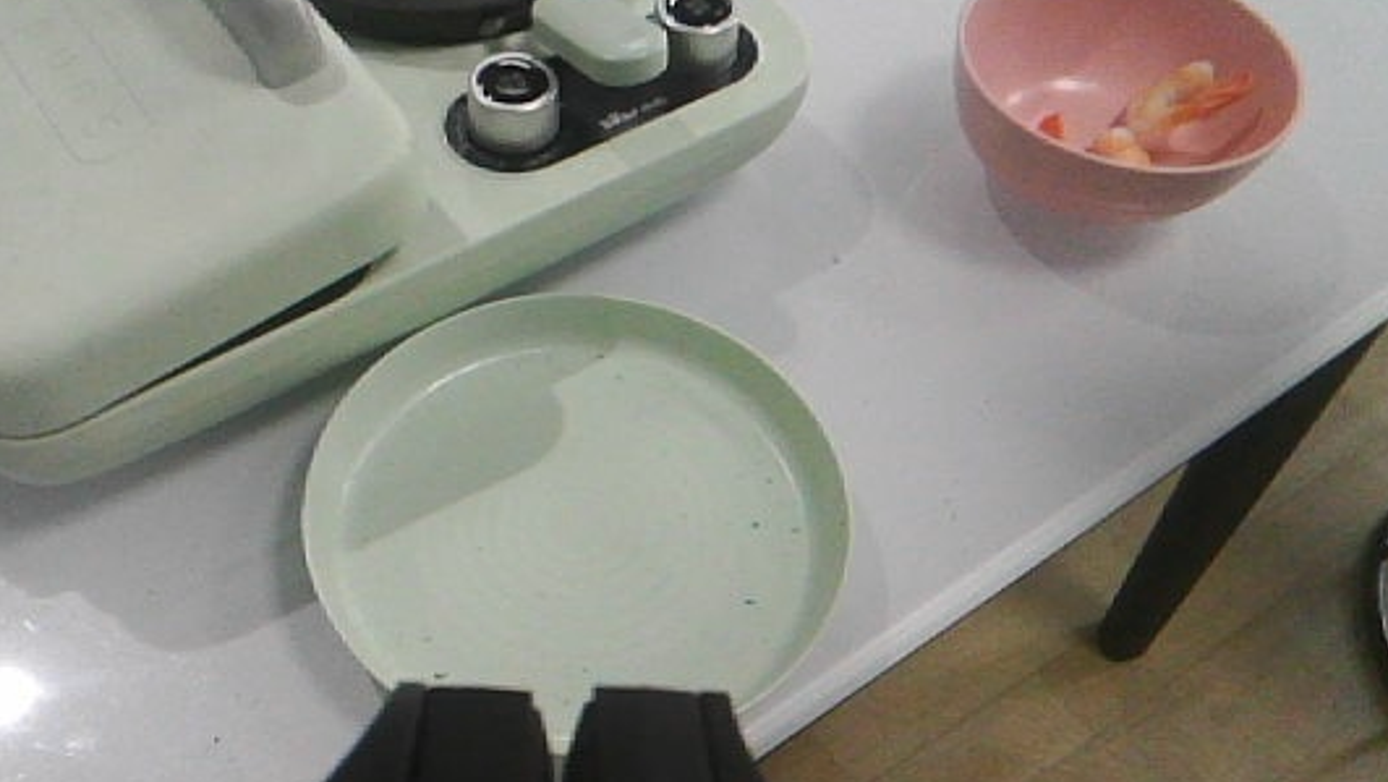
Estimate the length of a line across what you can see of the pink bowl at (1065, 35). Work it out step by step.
Actual span: about 13.8 cm
Edges: (958, 88), (1300, 88)
Span in the image = 1300 - 958 = 342 px
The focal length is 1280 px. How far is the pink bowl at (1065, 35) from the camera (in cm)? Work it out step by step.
Depth = focal length * actual span / span in the image = 1280 * 13.8 / 342 = 51.6 cm
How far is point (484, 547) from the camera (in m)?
0.443
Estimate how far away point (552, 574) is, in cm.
43.8
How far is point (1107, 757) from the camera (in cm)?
124.3
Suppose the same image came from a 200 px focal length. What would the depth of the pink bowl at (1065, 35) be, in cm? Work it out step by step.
Depth = focal length * actual span / span in the image = 200 * 13.8 / 342 = 8.1 cm
